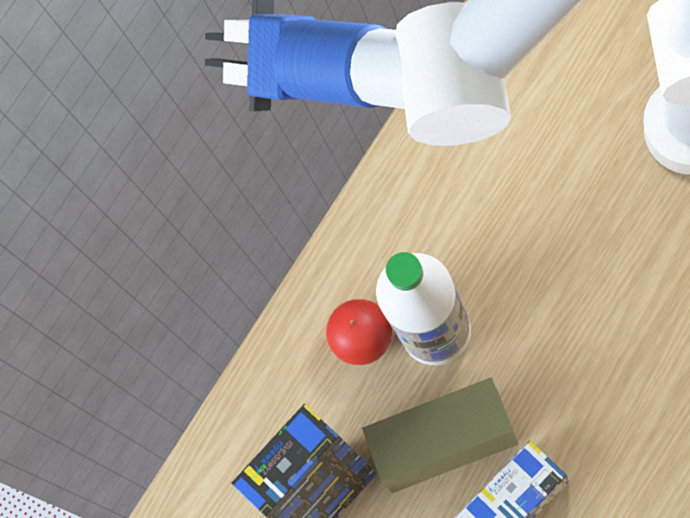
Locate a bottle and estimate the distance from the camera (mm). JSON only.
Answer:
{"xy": [423, 307], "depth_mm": 1383}

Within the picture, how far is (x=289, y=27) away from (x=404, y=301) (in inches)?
11.47

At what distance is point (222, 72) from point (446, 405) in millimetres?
681

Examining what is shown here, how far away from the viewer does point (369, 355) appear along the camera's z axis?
1.504 m

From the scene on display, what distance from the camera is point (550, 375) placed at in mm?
1509

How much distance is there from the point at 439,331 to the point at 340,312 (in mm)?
119

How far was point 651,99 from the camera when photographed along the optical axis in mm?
1534

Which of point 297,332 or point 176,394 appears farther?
point 176,394

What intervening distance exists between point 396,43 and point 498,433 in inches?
17.69

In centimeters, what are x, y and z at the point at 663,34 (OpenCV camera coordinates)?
(26.4, -18.6, 135.8)

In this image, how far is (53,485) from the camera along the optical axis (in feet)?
7.095

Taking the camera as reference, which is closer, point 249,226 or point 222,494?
point 222,494

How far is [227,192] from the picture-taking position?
2.175 m

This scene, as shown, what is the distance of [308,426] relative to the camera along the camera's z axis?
1342 millimetres

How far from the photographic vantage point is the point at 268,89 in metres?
1.209

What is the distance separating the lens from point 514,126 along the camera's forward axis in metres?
1.587

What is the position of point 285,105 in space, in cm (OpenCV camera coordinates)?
(-7.9, -20.6, 220.0)

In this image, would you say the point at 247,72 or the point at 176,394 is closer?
the point at 247,72
